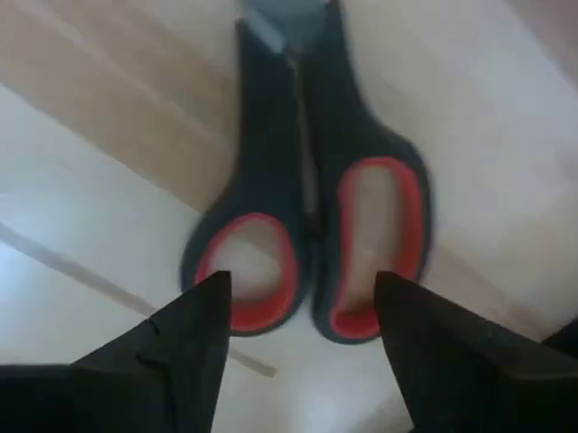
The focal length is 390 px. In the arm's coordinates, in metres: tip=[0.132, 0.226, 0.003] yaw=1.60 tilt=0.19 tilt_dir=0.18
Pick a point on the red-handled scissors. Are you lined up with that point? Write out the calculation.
Red-handled scissors: pixel (302, 242)
Where the gripper would land: (300, 256)
Offset right in the image: about 0.000 m
Offset up in the image: about 0.005 m
Image right, in the arm's axes = (cos(yaw), sin(yaw)) = (cos(1.60), sin(1.60)) = (-0.029, 1.000)
Image up, in the arm's axes = (-sin(yaw), cos(yaw)) = (-1.000, -0.029)
Move = offset right * image right + offset up * image up = 0.000 * (-0.029, 1.000) + 0.005 * (-1.000, -0.029) = (-0.005, 0.000) m
New position = tip + move = (0.132, 0.226) + (-0.005, 0.000) = (0.127, 0.226) m
Distance to move = sqrt((-0.005)^2 + 0.000^2) = 0.005 m
Lined up (within 0.02 m)? 0.005 < 0.02, so yes
